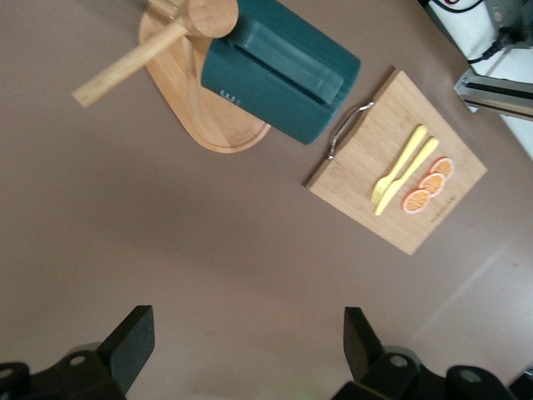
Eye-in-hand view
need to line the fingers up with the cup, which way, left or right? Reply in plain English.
From the hand's current position, the cup is to the right.
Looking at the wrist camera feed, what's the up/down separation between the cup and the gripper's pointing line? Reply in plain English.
Relative to where the jaws point in the wrist view, the cup is 13.9 centimeters up.
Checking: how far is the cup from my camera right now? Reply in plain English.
The distance between the lens and the cup is 19.5 centimeters.
